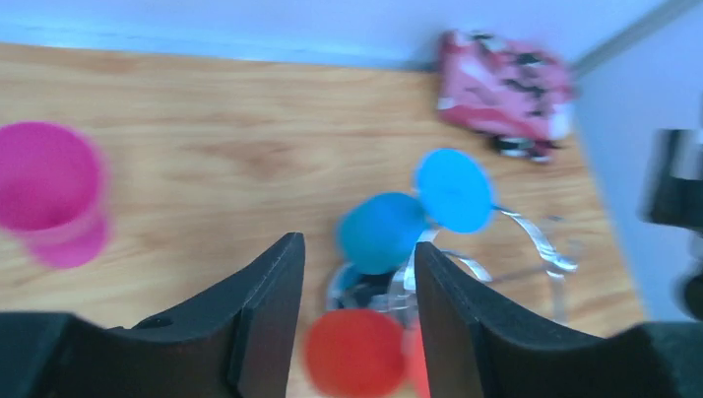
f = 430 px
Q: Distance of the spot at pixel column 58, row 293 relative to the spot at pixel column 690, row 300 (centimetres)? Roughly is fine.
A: 65 cm
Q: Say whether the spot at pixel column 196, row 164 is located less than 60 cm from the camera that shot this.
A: Yes
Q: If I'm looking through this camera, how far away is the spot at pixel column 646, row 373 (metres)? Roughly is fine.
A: 0.03 m
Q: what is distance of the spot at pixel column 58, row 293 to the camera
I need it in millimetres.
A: 414 mm
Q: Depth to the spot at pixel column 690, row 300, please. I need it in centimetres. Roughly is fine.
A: 45 cm
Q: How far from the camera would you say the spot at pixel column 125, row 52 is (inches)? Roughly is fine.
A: 20 in
